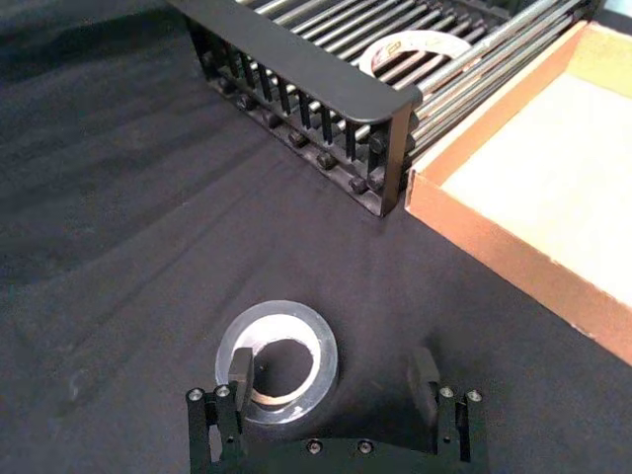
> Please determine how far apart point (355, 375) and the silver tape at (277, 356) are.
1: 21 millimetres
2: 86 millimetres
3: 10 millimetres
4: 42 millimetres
4
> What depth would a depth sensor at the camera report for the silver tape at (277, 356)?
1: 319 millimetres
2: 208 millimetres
2
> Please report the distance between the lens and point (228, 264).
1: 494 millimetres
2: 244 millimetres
2
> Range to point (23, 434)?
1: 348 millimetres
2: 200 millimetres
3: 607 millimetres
2
